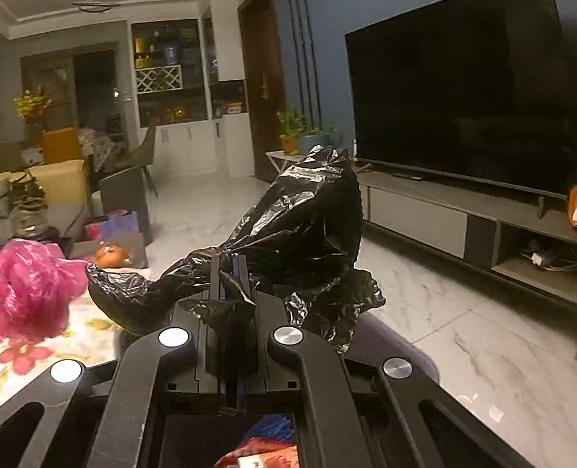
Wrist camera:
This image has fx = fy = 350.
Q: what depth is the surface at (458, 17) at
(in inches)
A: Around 47.6 inches.
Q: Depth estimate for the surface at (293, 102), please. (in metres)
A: Around 3.205 metres.
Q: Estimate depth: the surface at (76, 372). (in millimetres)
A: Around 66 millimetres.
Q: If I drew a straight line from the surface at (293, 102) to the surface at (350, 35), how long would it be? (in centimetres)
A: Around 134.5 centimetres.
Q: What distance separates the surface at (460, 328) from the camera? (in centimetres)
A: Around 114.8 centimetres.
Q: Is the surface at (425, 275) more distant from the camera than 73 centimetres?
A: Yes.
